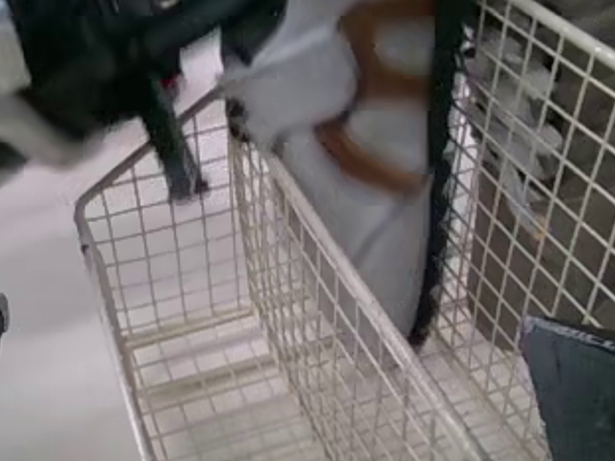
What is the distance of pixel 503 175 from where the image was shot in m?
0.273

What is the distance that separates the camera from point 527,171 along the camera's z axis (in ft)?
0.858

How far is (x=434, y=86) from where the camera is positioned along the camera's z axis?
0.238 meters

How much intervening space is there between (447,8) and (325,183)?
65 millimetres

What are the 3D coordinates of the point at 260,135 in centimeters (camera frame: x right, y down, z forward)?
(-1.6, -2.9, 24.2)

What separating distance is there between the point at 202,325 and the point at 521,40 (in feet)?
0.605

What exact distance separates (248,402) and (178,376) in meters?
0.036

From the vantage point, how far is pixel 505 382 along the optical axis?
0.314 m

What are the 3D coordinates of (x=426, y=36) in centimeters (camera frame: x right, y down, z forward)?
(3.3, -5.5, 22.9)

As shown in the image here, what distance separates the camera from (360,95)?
23.3cm

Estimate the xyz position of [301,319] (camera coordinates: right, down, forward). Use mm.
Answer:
(-3, 37, 318)

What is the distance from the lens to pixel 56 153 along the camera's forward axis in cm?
24.4

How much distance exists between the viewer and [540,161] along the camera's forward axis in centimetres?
25.7

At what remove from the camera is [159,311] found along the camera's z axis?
0.363 meters

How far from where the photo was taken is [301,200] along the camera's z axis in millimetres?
249
